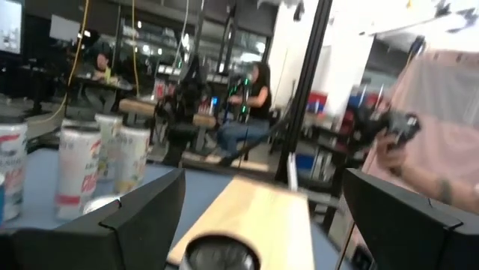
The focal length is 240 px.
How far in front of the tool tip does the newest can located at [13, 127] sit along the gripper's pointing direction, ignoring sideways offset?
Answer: 23.1 cm.
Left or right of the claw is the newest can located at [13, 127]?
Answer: Left.
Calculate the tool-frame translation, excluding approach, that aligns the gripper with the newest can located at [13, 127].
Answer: Left by 33.9 cm and down by 4.8 cm.
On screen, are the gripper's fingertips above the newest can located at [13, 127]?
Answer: No.
